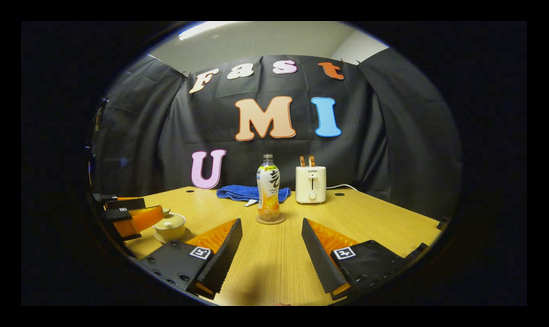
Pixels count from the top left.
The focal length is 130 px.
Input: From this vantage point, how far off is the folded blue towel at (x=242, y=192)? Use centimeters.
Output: 60.2
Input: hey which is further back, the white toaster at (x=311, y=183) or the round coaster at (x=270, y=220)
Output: white toaster
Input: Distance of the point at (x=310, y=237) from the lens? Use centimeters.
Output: 10.9
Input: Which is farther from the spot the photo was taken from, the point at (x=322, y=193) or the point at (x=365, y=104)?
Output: point at (x=365, y=104)
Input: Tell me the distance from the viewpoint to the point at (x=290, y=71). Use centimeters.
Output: 71.7
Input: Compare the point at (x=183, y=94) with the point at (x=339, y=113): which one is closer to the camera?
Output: point at (x=339, y=113)
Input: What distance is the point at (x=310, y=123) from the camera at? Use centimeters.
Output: 71.0
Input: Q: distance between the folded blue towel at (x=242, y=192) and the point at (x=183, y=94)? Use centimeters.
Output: 124.3
